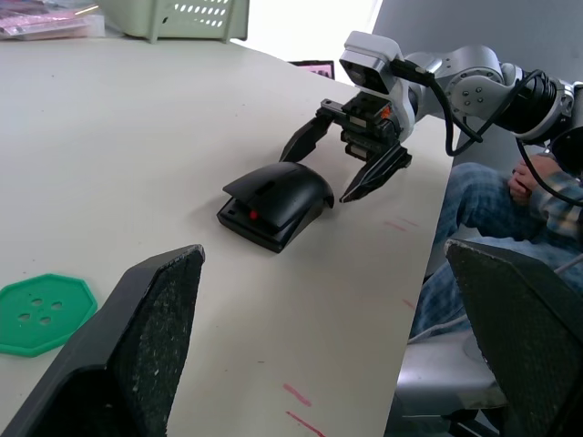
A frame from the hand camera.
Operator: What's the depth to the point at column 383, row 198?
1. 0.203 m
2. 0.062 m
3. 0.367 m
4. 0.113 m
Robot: 3.
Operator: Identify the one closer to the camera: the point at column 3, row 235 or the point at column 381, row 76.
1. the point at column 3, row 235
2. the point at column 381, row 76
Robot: 1.
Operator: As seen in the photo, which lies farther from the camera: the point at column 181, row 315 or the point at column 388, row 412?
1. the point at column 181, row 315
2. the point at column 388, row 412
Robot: 2.
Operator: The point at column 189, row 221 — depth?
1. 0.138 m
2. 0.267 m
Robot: 2.
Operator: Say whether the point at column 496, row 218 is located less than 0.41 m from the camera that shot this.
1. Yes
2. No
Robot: 2.
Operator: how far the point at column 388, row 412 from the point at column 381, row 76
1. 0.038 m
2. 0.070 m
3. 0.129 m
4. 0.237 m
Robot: 4.
